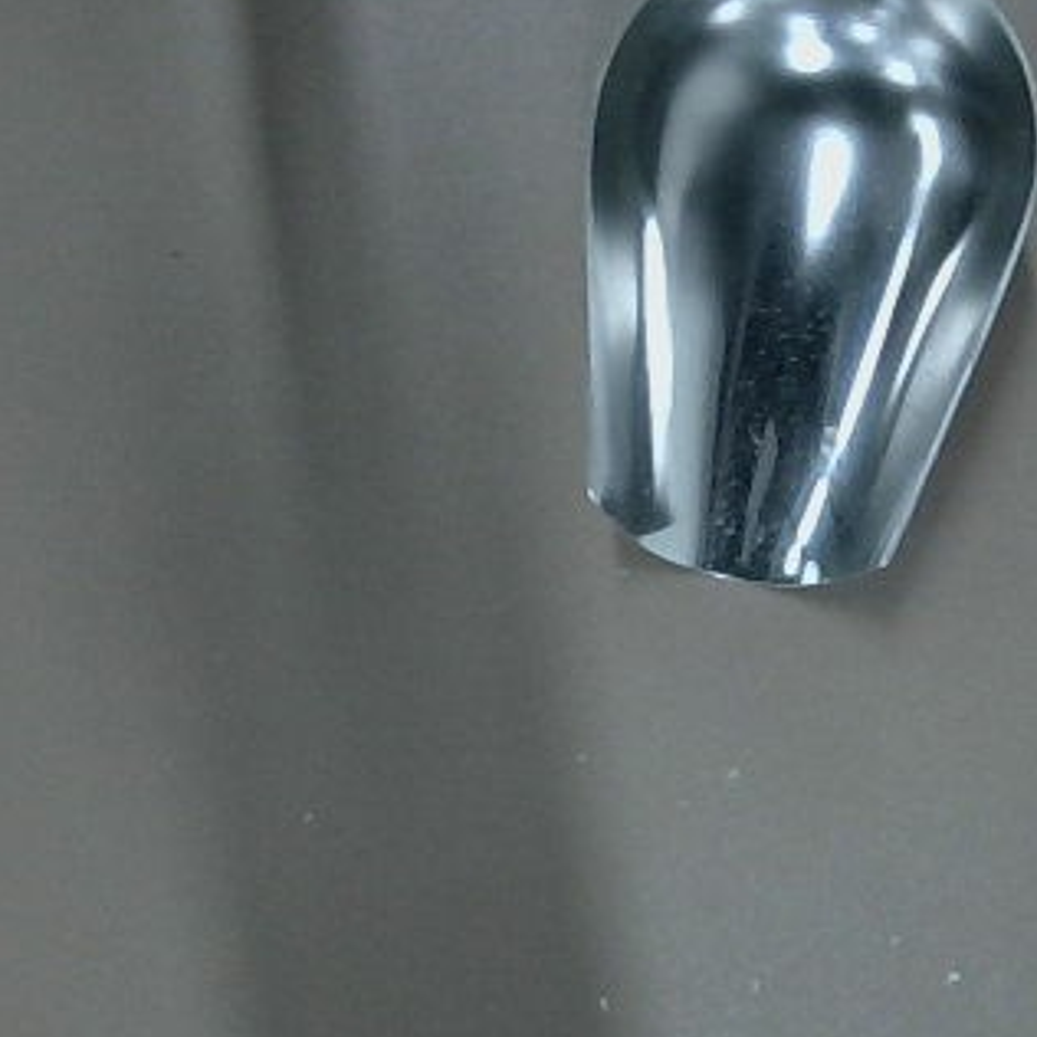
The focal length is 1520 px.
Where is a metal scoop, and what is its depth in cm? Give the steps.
Pixel: (812, 172)
Endpoints: (601, 96), (1036, 127)
Apparent size = sqrt((1036 - 601)**2 + (127 - 96)**2) = 436 px
Real size ~ 9.3 cm
Depth = focal length * real size / apparent size = 1520 * 9.3 / 436 = 32.4 cm
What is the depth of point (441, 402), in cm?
36.3
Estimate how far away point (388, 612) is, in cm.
36.1
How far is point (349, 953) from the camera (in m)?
0.358
